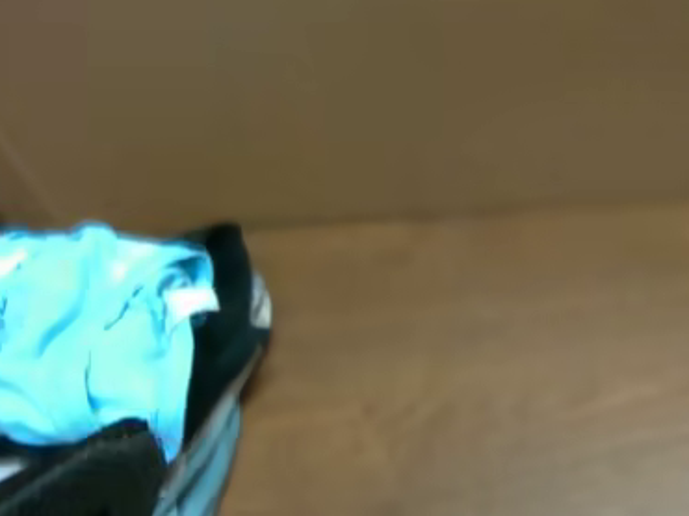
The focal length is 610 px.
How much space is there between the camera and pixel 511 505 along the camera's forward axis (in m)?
0.392

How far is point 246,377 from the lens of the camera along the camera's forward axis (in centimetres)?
49.3

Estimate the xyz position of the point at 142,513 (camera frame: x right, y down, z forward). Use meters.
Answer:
(-0.030, 0.039, 0.099)

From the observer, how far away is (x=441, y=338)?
0.523 m

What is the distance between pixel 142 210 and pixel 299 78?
258 mm

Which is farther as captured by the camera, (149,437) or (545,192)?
(545,192)

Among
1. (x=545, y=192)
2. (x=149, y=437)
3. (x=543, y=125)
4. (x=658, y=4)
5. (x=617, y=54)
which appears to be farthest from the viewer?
(x=545, y=192)

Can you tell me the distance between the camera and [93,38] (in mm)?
577

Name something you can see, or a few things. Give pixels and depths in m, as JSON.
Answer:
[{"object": "sky-blue T-shirt", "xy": [36, 340], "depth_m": 0.395}]

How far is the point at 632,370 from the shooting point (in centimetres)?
45.2

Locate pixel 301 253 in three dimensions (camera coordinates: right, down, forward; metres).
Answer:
(-0.042, -0.005, 0.658)

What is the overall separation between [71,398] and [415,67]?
0.382 meters

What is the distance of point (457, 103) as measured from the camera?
572 millimetres

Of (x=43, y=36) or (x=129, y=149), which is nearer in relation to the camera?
(x=43, y=36)

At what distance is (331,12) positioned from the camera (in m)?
0.527

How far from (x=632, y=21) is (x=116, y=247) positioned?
46.0cm

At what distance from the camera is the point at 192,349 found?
17.13 inches

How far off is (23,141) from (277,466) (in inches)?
17.43
